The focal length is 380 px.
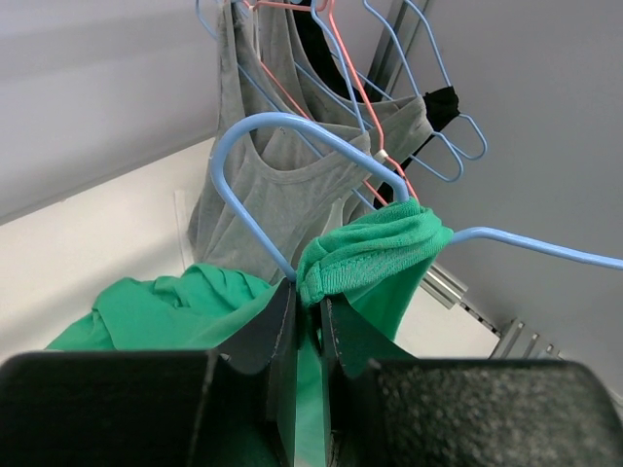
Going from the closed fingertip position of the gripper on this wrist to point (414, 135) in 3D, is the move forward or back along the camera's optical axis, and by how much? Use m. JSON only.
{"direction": "forward", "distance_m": 0.277}

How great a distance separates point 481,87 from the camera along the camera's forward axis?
536mm

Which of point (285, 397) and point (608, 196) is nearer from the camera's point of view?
point (285, 397)

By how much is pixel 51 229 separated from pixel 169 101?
1.043 ft

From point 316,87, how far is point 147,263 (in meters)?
0.385

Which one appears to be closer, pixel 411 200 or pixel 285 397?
pixel 285 397

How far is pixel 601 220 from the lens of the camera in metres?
0.516

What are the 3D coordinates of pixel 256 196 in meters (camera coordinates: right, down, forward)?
(-0.073, -0.056, 0.491)

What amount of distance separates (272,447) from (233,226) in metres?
0.473

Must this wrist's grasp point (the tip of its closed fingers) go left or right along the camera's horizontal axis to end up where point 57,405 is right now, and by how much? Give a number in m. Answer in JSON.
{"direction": "left", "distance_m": 0.019}

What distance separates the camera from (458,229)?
0.675m

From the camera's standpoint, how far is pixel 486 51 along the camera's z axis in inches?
19.85

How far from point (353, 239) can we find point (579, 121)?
1.641 feet

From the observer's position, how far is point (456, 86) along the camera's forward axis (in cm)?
56.0

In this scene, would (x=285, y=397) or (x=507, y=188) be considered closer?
(x=285, y=397)

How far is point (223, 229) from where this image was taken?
54.8cm

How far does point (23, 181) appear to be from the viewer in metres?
0.625

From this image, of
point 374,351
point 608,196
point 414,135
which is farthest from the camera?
point 608,196

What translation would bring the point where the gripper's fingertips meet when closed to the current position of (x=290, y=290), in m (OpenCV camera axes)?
(-0.006, -0.001, -0.025)

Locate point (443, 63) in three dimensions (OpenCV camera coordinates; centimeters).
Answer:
(19.0, -25.8, 55.6)

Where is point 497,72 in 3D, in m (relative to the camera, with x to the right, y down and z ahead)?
(0.248, -0.225, 0.509)

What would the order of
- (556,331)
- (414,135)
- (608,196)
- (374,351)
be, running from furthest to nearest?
(556,331)
(608,196)
(414,135)
(374,351)

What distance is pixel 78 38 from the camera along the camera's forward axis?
54.9 centimetres

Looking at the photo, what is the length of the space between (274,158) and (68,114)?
389 mm

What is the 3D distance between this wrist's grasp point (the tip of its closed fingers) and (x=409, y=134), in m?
0.330

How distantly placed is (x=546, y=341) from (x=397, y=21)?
1.938 feet

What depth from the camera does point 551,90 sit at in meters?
0.477
